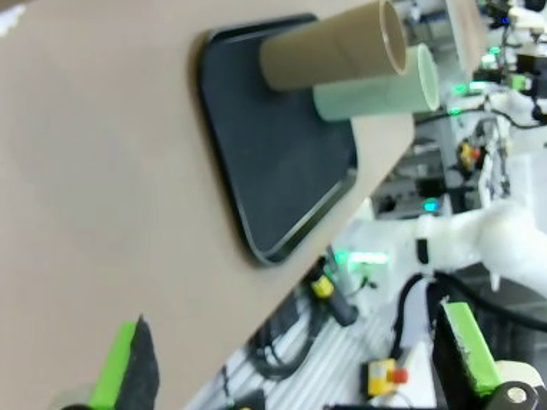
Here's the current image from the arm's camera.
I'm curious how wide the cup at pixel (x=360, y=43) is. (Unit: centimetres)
I'd estimate 6.8 cm.
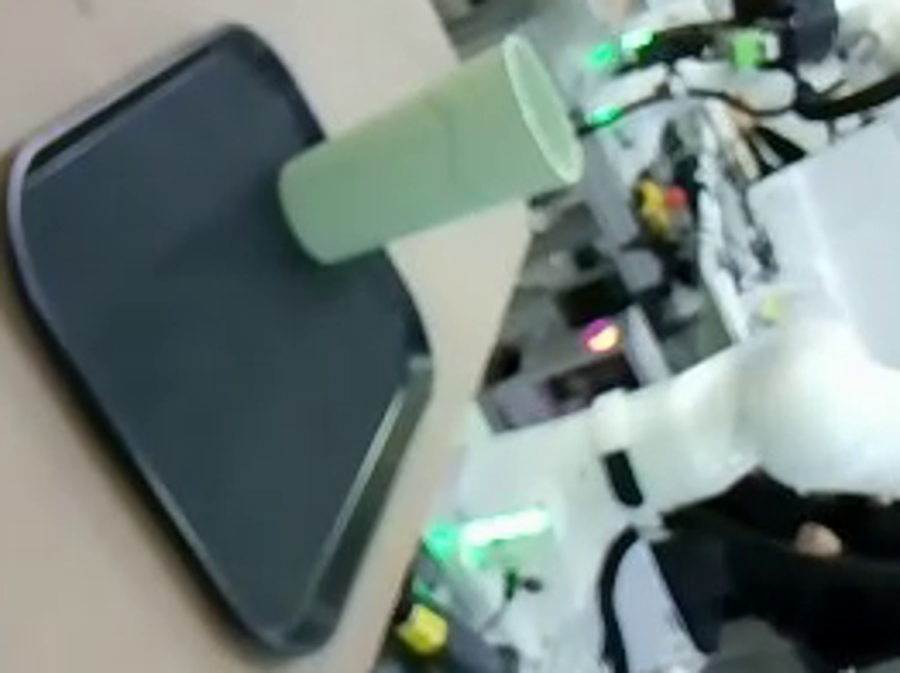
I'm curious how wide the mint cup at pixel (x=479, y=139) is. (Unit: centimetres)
I'd estimate 7.1 cm.
